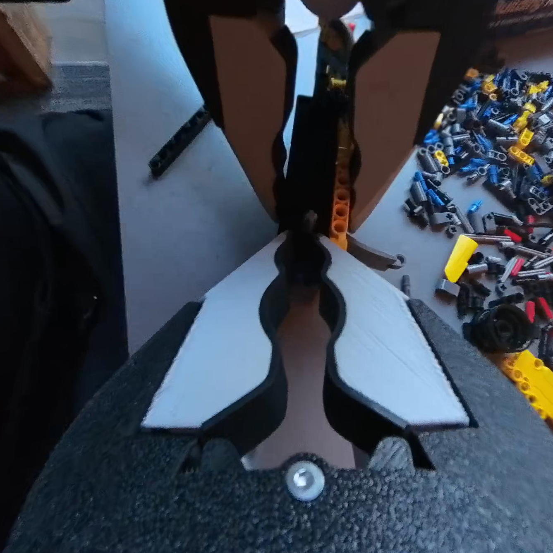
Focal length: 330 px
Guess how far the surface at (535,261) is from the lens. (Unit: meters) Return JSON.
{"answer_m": 0.228}
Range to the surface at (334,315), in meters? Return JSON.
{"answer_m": 0.102}
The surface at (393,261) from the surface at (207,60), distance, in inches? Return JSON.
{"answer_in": 4.9}
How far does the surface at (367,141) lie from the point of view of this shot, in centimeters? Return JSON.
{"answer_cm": 12.6}
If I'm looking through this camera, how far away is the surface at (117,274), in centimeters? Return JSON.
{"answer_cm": 29.3}
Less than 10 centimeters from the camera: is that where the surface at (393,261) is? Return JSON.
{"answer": false}
